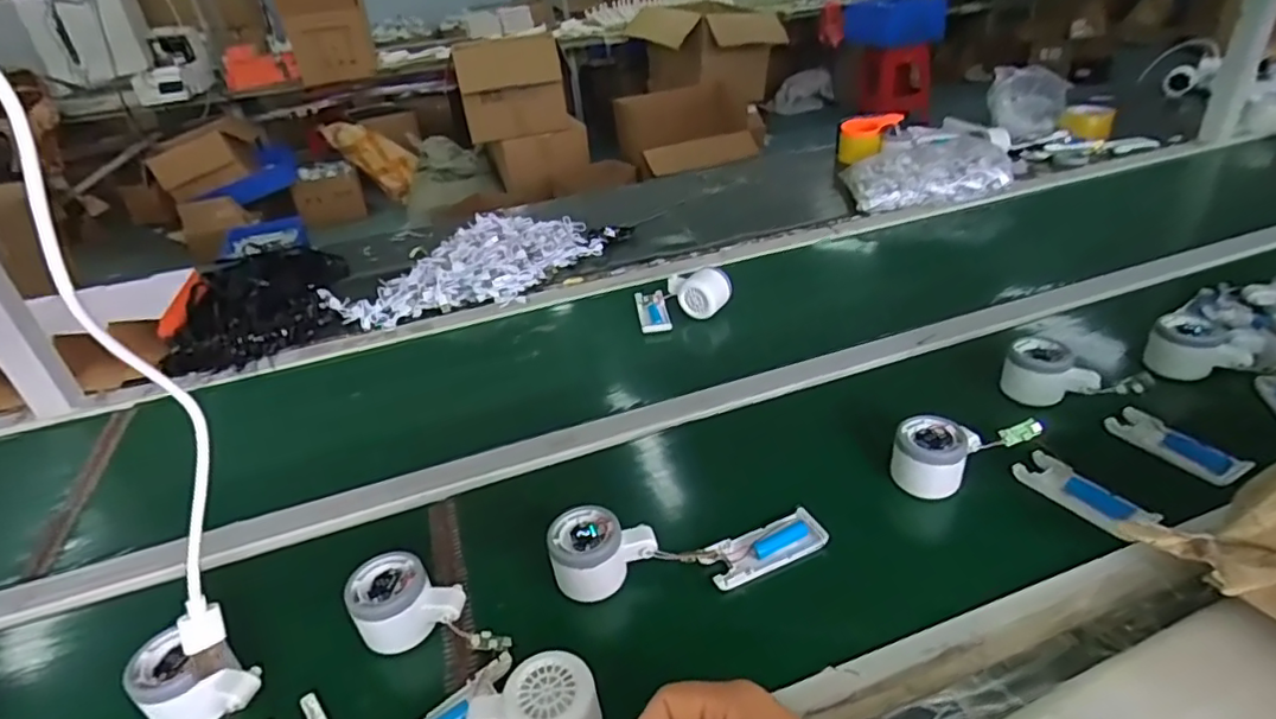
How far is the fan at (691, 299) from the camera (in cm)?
90.9
